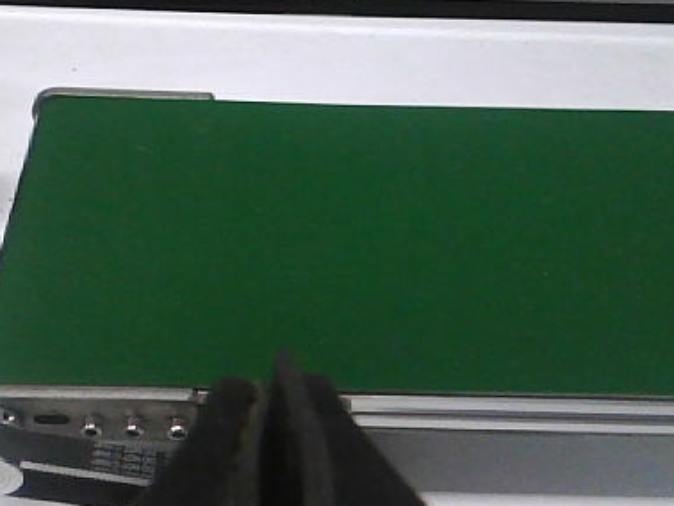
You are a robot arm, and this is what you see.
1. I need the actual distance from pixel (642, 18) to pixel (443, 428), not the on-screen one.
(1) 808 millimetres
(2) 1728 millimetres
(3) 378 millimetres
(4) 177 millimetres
(3)
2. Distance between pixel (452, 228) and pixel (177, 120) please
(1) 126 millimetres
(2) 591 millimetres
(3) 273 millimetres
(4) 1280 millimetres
(1)
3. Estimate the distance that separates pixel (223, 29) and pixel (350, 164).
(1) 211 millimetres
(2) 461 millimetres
(1)
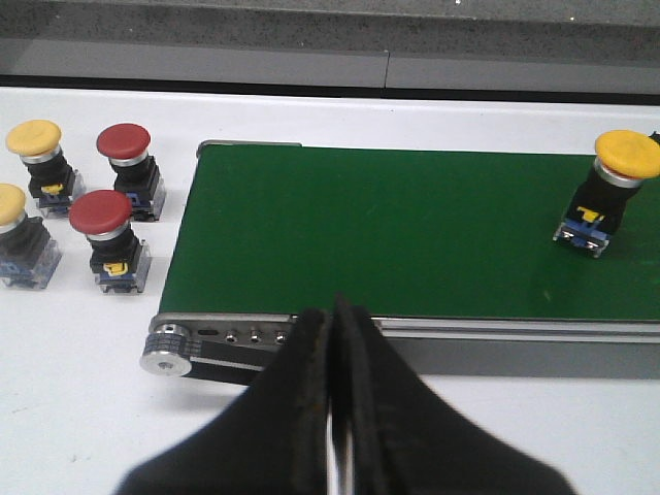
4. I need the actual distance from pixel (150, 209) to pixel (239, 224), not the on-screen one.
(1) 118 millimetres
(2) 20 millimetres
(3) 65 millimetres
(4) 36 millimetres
(1)
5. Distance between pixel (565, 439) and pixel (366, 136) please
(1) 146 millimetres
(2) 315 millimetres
(2)
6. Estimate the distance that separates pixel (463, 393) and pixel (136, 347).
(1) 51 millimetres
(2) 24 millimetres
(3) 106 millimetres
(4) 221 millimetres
(4)
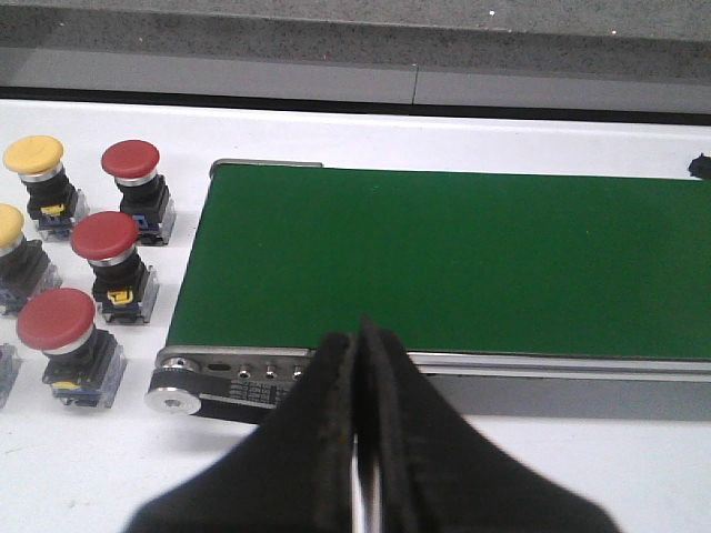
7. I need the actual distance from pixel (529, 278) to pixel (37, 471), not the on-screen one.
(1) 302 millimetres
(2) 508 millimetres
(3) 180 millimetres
(1)
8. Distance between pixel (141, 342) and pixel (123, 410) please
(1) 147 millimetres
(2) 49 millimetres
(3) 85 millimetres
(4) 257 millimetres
(2)
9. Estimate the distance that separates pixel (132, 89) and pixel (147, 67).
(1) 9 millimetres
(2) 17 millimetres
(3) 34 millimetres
(3)
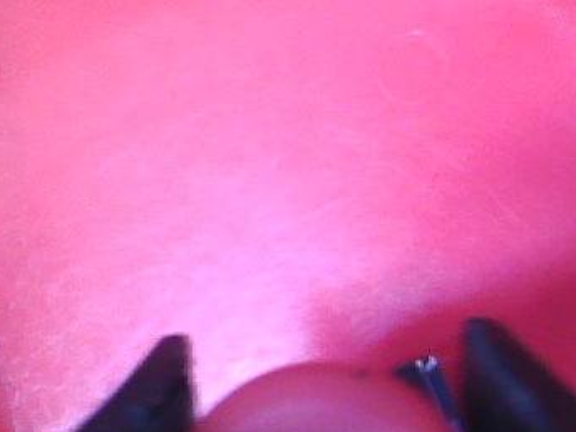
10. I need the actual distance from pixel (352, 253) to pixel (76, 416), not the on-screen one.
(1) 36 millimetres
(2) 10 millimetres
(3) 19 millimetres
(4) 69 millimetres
(4)
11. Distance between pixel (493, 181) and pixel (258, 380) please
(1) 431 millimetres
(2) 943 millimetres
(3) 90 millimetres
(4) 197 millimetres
(3)
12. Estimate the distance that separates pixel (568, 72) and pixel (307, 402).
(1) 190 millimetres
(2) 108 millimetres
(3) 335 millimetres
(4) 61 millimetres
(2)
